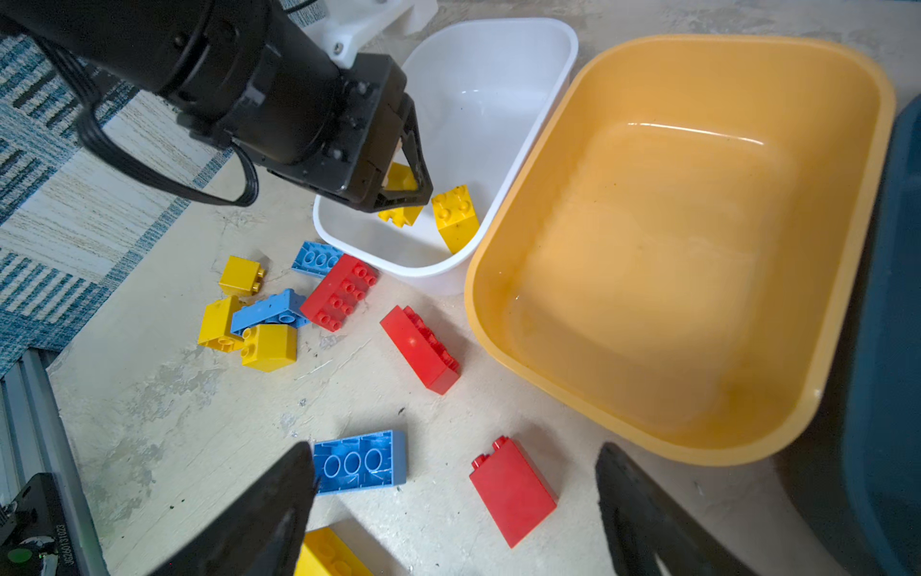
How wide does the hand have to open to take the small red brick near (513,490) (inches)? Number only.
1.4
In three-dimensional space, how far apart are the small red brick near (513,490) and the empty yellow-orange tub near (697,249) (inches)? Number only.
7.7
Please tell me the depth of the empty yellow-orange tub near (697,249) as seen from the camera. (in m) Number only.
0.226
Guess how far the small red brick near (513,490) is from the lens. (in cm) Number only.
18.0
